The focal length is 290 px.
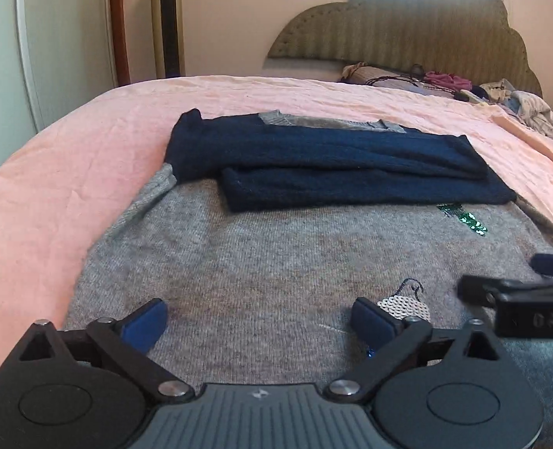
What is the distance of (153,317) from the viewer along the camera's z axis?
11.2 centimetres

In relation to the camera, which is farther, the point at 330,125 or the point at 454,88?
the point at 454,88

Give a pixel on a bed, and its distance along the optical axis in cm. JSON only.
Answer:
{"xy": [50, 176], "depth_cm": 24.3}

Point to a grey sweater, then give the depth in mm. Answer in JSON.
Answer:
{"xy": [283, 270], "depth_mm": 161}

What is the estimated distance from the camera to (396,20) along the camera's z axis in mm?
1125

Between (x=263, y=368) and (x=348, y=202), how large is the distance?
0.141 metres

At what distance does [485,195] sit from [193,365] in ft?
0.971

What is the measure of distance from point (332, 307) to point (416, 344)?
0.070m

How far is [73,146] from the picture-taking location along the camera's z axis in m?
0.304

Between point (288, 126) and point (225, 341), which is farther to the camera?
point (288, 126)

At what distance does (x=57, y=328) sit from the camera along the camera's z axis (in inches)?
4.59

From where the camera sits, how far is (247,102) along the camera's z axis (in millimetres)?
449

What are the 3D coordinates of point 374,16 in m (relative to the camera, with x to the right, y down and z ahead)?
(0.503, -1.033, 1.121)

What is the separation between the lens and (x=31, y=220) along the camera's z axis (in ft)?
0.608

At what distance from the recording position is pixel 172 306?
13.6 cm

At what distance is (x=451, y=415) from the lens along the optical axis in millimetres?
43

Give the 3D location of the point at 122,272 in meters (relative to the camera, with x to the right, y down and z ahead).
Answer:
(-0.088, 0.027, 0.149)

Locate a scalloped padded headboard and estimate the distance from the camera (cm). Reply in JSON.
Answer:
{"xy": [419, 25], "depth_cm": 112.9}

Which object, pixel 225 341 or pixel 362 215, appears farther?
pixel 362 215

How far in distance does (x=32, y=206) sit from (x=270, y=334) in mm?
246
